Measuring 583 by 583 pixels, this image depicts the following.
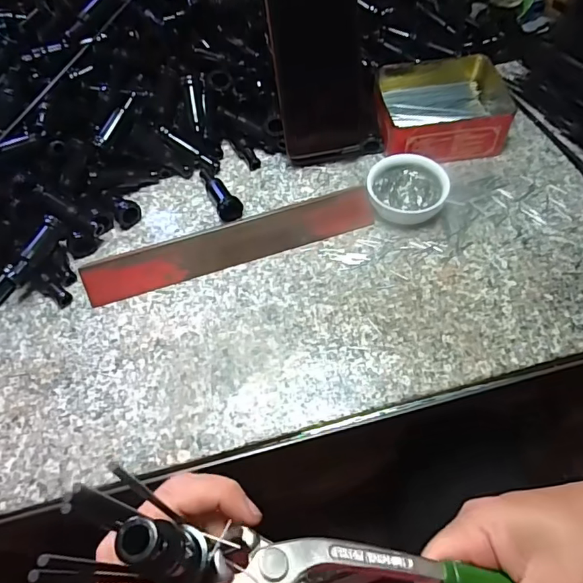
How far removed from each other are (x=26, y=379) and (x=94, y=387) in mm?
58

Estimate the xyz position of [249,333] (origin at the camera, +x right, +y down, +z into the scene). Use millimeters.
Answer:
(-34, 34, 391)

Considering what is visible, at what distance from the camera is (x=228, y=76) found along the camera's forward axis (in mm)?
465

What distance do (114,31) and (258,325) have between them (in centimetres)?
31.6

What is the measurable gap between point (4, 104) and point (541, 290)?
505 millimetres

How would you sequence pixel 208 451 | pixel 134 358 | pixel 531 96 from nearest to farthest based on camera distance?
pixel 208 451, pixel 134 358, pixel 531 96

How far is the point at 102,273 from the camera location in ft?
1.34

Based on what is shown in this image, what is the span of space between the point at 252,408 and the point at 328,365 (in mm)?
67

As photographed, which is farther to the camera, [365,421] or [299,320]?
[299,320]

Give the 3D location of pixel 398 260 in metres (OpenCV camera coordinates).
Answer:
(0.094, -0.028, 0.421)

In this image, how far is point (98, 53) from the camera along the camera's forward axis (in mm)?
459

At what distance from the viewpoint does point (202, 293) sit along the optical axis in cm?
41.4

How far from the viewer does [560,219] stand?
436 millimetres

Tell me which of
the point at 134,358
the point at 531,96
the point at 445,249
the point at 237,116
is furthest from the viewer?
the point at 531,96

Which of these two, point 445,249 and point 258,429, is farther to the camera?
point 445,249

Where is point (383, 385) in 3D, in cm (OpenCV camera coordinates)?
(6.9, 7.0, 36.0)

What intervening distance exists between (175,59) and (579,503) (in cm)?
49.0

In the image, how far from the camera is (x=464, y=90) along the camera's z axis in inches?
20.60

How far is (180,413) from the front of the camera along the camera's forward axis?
0.36 meters

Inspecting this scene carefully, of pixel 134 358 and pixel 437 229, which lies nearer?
pixel 134 358

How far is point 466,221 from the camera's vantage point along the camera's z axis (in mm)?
441

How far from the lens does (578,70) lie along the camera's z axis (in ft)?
1.64

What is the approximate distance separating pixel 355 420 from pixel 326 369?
0.143 ft
